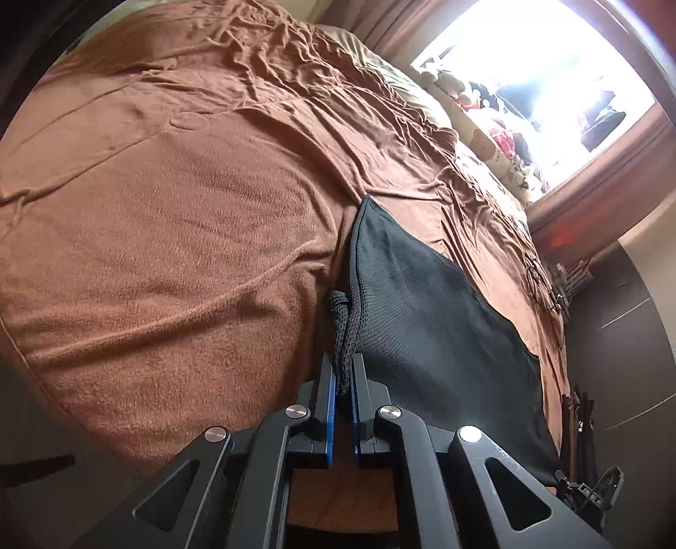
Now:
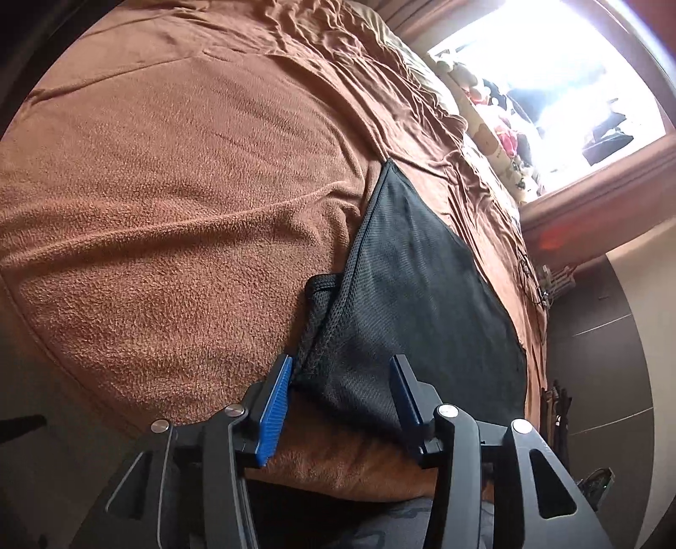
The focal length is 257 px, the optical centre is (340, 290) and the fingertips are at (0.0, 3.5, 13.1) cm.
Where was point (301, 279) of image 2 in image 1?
[269, 352]
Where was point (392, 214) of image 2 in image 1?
[372, 250]
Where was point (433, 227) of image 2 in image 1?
[417, 255]
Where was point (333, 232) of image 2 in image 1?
[300, 299]
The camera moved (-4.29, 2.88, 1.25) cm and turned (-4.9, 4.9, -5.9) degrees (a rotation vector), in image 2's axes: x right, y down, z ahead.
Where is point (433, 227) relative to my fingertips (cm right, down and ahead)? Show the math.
Same point in image 1: (417, 255)
Lens distortion: too large to triangulate
Depth by eye ≈ 29.6 cm
Right of the camera ≈ 11.5 cm
Down from the camera ≈ -7.7 cm
From the fingertips = (right, down, depth) - fingertips = (11.5, -7.7, 29.6) - (0.0, 3.5, 13.1) = (11.5, -11.2, 16.5) cm
Is that point where the fingertips would close? no
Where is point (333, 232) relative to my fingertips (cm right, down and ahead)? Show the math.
Same point in image 1: (300, 299)
Lens distortion: small
Without the rotation = (300, 299) rotated by (4.9, -4.9, 5.9) degrees = (277, 272)
Parallax in x = 277 - 333 = -56 px
Pixels from centre = 277 - 340 = -63 px
Depth = (focal length × move right - pixels from centre × move ahead) / parallax = (257 × (-4.29) - (-63) × 1.25) / (-56) = (-1102.53 - (-78.75)) / (-56) = -1023.78 / (-56) = 18.3 cm
Right of the camera = (x - centre x) × depth / focal length = (333 - 340) × 18.3 / 257 = -0.5 cm
Down from the camera = (y - centre y) × depth / focal length = (232 - 290) × 18.3 / 257 = -4.1 cm
From the fingertips = (right, down, depth) - fingertips = (-0.5, -4.1, 18.3) - (0.0, 3.5, 13.1) = (-0.5, -7.6, 5.2) cm
Is that point where the fingertips would close? no
